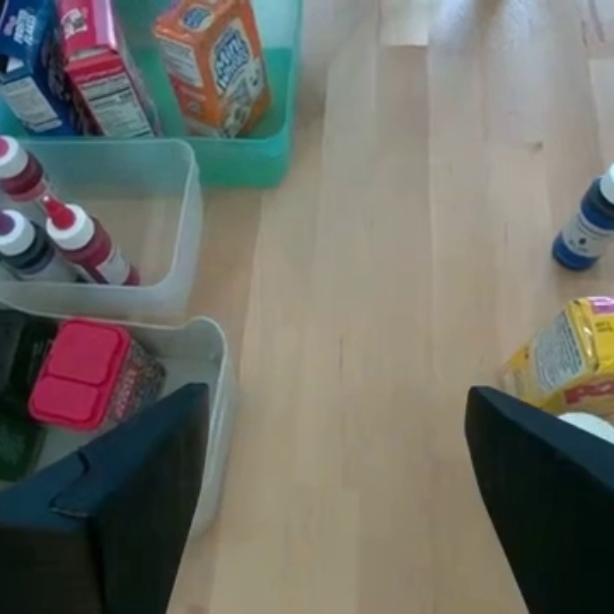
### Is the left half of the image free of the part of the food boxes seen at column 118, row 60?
no

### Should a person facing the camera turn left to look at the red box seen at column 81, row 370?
no

